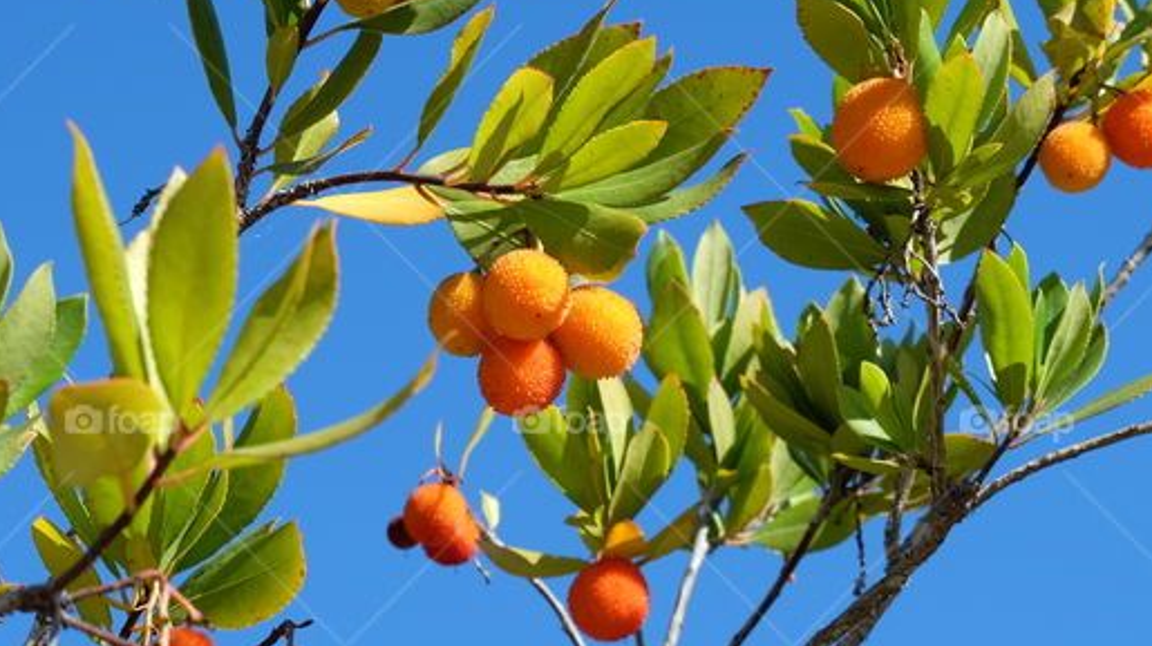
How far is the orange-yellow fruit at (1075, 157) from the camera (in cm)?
271.3
